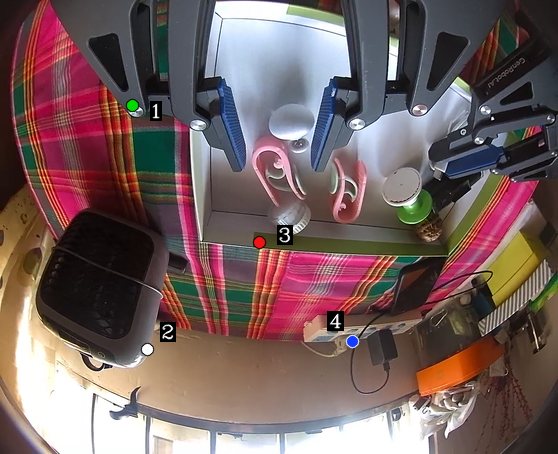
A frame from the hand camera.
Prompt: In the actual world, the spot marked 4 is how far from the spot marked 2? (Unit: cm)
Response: The spot marked 2 lies at a distance from the spot marked 4 of about 47.9 cm.

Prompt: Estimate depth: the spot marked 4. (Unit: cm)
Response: The camera depth at the spot marked 4 is 45.1 cm.

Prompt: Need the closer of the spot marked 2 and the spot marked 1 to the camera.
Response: Between the spot marked 2 and the spot marked 1, the one more in the foreground is the spot marked 1.

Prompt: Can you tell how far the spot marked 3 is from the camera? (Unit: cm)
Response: The distance from the camera to the spot marked 3 comes out to 15.1 cm.

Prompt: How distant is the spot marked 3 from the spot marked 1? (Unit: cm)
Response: The spot marked 3 lies at a distance from the spot marked 1 of about 11.7 cm.

